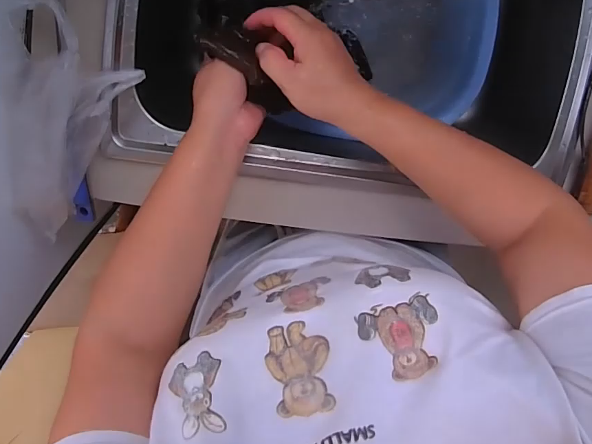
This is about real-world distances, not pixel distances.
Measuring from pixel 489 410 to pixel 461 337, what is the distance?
5.4 centimetres

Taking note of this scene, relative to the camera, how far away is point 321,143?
0.46 meters

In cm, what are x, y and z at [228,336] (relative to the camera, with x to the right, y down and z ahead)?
(-4.5, 7.7, 27.3)

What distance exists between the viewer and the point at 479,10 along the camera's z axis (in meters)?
0.43

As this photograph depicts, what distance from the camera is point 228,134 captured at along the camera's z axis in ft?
1.16

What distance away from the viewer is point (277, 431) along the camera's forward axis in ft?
0.71

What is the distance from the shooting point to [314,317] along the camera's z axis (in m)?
0.27

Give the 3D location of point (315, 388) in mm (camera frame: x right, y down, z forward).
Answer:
(10, 96, 231)

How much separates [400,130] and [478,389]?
0.698ft

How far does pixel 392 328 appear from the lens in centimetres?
25.0

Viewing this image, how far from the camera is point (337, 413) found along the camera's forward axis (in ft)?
0.72

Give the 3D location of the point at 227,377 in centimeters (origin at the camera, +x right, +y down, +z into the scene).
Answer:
(-4.2, 9.5, 24.5)

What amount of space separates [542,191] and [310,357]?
0.23 metres

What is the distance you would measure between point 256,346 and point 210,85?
0.721 ft

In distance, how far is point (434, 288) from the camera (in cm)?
27.1

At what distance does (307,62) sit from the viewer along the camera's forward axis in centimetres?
32.6

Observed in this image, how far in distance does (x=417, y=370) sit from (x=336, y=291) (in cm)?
8.2
